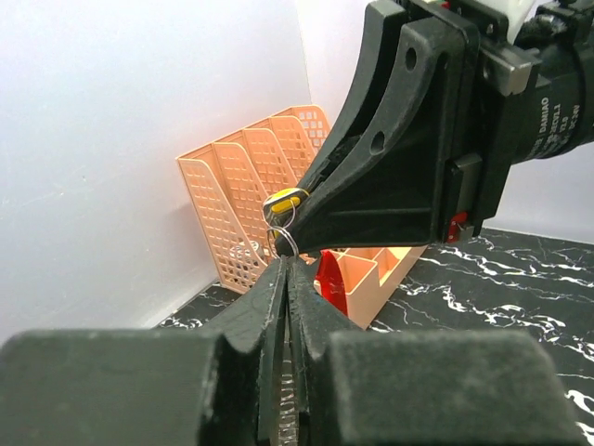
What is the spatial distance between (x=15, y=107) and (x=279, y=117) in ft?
1.453

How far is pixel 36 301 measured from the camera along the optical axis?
21.77 inches

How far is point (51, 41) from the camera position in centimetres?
51.9

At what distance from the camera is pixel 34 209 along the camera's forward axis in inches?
21.11

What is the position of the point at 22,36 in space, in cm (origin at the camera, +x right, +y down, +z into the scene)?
(-36.8, -26.0, 49.5)

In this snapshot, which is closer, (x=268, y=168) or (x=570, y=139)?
(x=570, y=139)

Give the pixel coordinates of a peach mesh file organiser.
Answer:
[251,199]

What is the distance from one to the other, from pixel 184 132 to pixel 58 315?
38.2 centimetres

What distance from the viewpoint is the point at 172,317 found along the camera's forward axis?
2.255 ft

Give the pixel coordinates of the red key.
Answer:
[334, 283]

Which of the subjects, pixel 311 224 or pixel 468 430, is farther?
pixel 311 224

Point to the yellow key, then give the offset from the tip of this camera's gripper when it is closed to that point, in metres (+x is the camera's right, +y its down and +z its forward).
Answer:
[285,199], offset (0.000, -0.032, 0.027)

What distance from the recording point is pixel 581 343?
46.1cm

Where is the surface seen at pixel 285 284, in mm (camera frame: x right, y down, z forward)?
(-2, 20, 124)

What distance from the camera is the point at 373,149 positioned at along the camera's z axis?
15.0 centimetres

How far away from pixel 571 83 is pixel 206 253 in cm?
70.1

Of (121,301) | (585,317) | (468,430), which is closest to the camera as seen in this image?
(468,430)

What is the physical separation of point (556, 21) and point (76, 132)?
2.001 ft

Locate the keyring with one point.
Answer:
[283, 240]

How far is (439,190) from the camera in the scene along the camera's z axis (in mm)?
155

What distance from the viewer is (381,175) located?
0.157m
